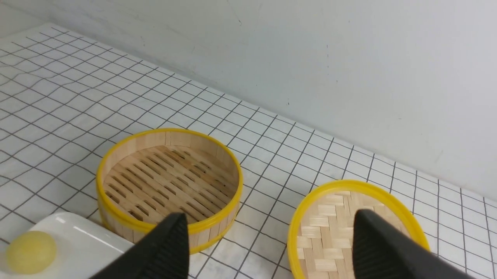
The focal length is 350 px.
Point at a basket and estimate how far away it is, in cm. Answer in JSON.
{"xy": [168, 174], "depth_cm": 60.7}
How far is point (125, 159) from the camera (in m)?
0.613
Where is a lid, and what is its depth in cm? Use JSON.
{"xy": [330, 232], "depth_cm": 56.0}
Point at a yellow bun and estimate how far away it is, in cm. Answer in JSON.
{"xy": [30, 251], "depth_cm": 44.4}
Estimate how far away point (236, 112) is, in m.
0.846
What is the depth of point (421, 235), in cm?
55.9
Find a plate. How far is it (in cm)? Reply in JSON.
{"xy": [77, 240], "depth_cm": 50.2}
